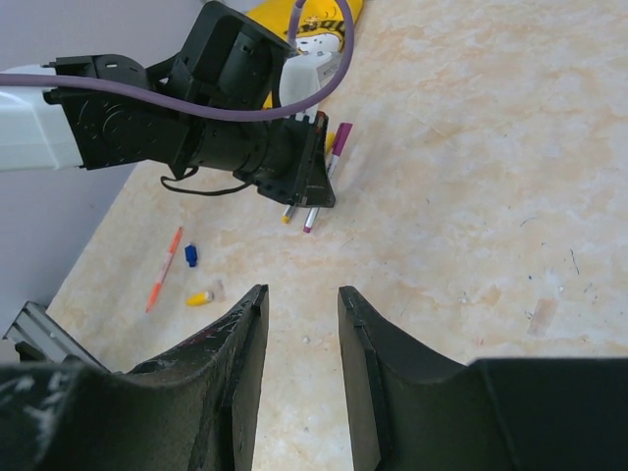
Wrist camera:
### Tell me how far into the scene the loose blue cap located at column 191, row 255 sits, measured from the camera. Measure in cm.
55.4 centimetres

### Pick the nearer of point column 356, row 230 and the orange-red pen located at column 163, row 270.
point column 356, row 230

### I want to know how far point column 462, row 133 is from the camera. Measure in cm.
44.7 centimetres

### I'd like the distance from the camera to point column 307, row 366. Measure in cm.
41.4 centimetres

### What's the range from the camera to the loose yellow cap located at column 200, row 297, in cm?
50.9 centimetres

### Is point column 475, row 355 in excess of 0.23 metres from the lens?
yep

